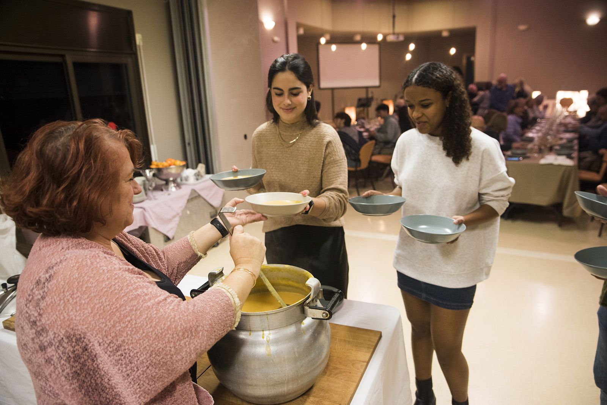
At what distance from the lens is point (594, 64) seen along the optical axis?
23.6ft

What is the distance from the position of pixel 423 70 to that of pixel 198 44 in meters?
3.17

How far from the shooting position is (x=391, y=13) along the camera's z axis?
26.6 feet

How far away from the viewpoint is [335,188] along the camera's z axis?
146 centimetres

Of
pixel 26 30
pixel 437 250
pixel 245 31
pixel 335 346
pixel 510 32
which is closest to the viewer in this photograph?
pixel 335 346

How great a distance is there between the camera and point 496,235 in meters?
1.42

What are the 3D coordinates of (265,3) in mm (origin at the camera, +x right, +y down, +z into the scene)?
(-343, -1795, 3625)

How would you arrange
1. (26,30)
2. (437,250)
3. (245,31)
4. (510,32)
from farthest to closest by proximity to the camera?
1. (510,32)
2. (245,31)
3. (26,30)
4. (437,250)

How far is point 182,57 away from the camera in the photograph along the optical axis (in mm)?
4008

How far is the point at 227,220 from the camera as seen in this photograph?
3.70ft

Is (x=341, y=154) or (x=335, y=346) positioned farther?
(x=341, y=154)

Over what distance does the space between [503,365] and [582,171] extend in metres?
3.16

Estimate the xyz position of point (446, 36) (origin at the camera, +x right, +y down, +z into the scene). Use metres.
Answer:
(3.21, -3.71, 9.02)

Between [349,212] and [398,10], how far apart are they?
5.28m

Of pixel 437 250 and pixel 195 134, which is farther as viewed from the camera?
pixel 195 134

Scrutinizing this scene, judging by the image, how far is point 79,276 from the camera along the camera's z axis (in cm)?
62

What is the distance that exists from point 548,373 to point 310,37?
6.26m

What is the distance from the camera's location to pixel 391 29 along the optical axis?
26.9 feet

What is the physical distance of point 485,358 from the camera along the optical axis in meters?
2.13

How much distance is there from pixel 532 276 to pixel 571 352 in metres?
0.98

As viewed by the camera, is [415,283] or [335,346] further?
[415,283]

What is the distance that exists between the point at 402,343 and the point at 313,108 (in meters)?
0.89

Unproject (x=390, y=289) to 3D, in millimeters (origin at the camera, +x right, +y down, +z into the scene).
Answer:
(635, 635, 2938)
